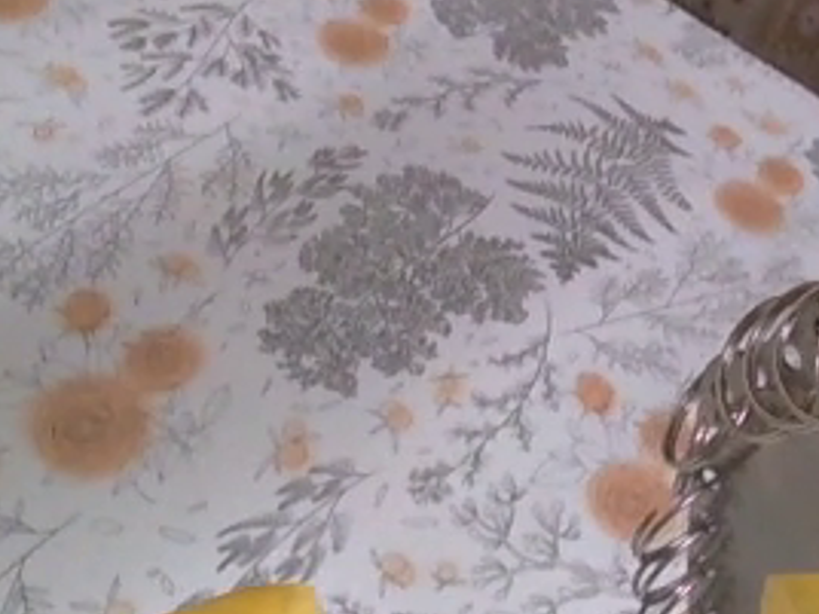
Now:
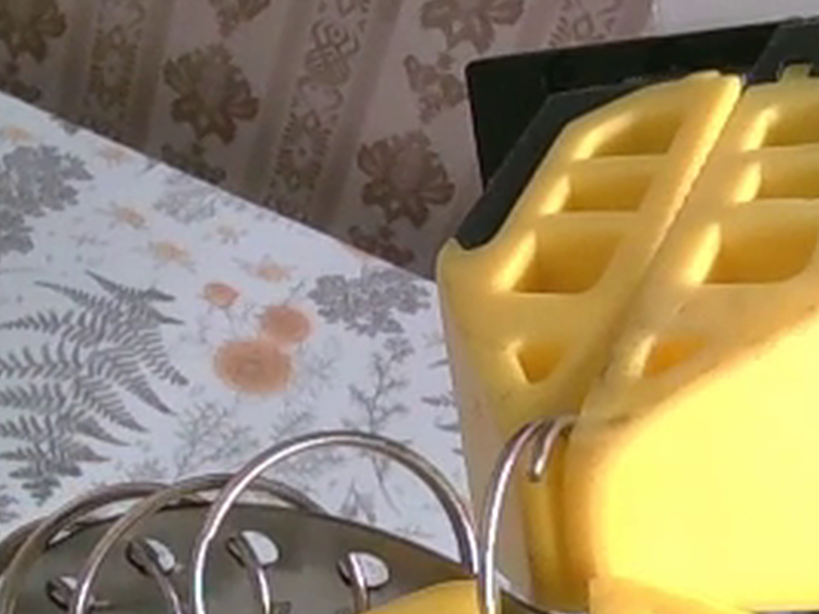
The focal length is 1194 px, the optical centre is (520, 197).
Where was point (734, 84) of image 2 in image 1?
moved
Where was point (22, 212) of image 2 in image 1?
[560, 32]
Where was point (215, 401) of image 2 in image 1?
[714, 230]
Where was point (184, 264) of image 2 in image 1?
[695, 104]
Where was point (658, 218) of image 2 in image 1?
moved
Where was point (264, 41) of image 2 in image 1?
out of view
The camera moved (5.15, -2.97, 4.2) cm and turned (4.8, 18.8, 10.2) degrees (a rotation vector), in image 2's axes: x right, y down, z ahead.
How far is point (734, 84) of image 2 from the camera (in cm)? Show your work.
Match in image 1: it moved, so can't triangulate
Depth by eye ≈ 13.8 cm
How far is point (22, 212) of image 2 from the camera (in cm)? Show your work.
Match in image 1: (560, 32)
Lens distortion: small
With the camera's turn undone = (560, 32) rotated by (-4.8, -18.8, -10.2) degrees = (138, 159)
Parallax in x = 138 − 22 = 116 px
Pixels from centre = 138 − 520 = -382 px
Depth = (focal length × move right − pixels from centre × move ahead) ÷ parallax = (1194 × 5.15 − (-382) × 4.2) ÷ 116 = (6149.1 − (-1604.4)) ÷ 116 = 7753.5 ÷ 116 = 66.8 cm
